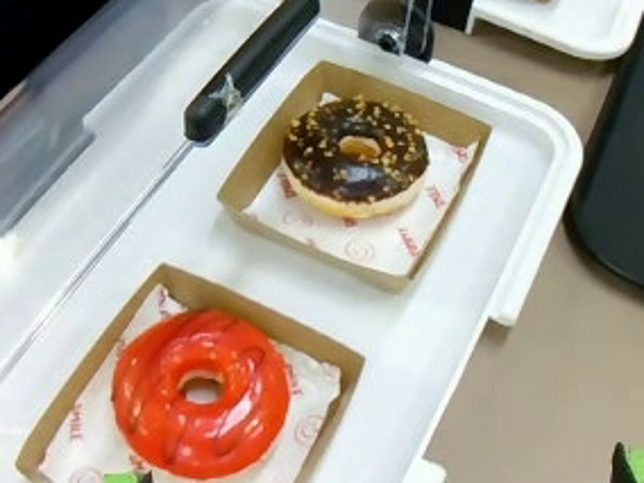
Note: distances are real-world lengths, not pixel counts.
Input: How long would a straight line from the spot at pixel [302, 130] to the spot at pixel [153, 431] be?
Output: 8.9 inches
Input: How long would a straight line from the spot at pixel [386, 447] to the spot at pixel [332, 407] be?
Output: 1.5 inches
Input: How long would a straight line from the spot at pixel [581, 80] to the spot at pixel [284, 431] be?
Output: 14.8 inches
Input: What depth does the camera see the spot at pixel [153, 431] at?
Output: 15.7 inches
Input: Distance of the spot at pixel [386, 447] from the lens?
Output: 17.1 inches
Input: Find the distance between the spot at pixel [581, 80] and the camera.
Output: 24.5 inches
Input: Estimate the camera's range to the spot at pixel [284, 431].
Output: 17.1 inches
